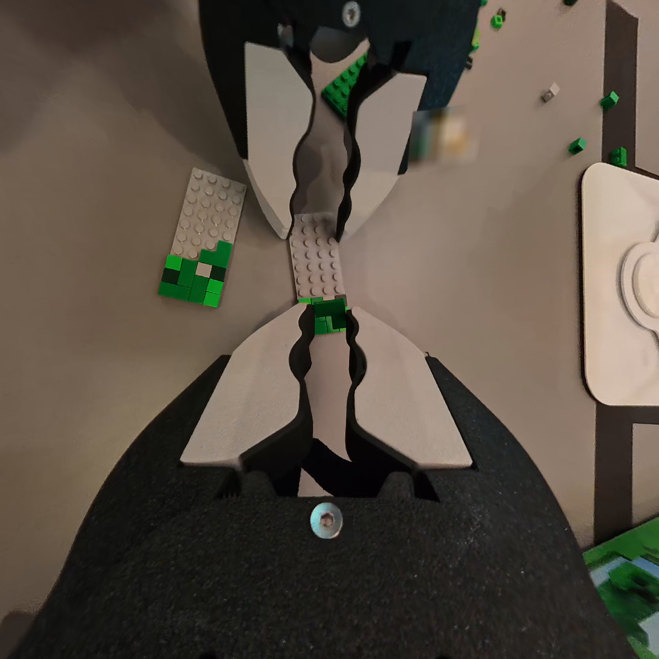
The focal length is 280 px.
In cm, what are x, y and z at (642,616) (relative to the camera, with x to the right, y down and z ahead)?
(19.9, 18.3, 17.6)

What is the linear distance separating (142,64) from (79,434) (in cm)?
21.7

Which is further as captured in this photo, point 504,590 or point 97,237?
point 97,237

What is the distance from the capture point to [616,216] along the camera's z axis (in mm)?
263

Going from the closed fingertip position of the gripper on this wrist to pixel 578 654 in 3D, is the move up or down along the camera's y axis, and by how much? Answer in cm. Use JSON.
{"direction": "down", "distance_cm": 5.2}

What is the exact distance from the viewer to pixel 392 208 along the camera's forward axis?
0.21m

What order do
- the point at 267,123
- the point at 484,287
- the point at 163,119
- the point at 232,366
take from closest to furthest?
1. the point at 232,366
2. the point at 267,123
3. the point at 163,119
4. the point at 484,287

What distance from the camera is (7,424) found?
139 millimetres

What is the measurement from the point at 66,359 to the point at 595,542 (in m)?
0.41

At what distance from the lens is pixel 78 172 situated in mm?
154

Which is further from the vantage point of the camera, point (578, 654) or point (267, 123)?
point (267, 123)

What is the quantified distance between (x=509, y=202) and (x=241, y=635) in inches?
11.74

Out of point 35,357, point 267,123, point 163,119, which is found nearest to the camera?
point 267,123

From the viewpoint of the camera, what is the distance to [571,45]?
26.7 centimetres

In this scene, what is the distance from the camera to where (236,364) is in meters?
0.09

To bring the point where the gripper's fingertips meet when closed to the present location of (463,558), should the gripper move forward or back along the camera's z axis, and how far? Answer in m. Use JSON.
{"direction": "back", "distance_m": 0.098}

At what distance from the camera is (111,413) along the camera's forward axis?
0.15 meters

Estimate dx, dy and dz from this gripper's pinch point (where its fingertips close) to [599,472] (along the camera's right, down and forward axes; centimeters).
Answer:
(23.7, 13.5, 10.0)

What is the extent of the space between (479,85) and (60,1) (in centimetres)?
29.0

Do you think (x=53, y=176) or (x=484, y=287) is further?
(x=484, y=287)

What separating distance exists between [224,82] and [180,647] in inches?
6.04

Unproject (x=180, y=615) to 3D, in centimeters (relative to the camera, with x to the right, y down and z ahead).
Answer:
(-2.1, 4.1, 3.9)

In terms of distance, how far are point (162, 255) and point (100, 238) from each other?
32mm

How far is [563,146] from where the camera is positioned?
0.841 feet

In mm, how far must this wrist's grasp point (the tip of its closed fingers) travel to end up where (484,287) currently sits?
150

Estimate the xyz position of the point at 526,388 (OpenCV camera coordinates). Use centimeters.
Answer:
(16.3, 4.9, 22.8)

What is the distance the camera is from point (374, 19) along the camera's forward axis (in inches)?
3.66
